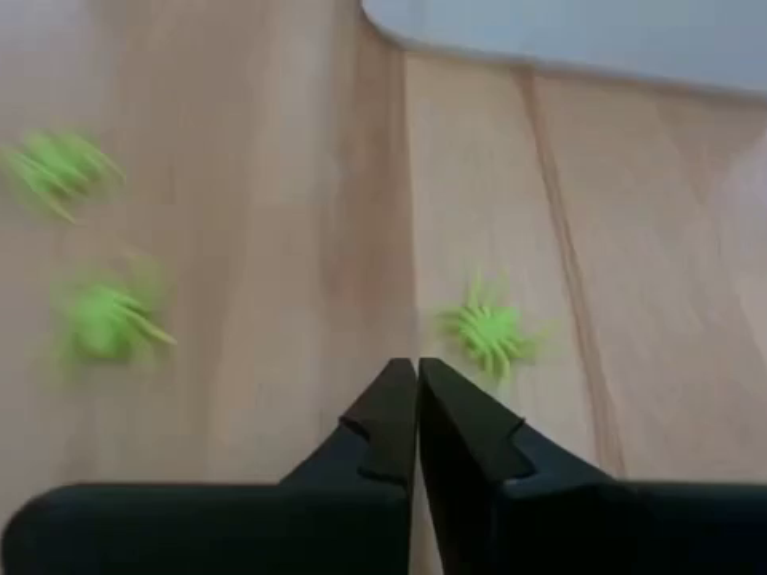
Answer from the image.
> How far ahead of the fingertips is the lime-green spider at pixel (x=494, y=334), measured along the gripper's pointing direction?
About 2.4 centimetres, forward only.
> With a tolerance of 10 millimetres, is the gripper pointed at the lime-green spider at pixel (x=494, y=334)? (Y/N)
N
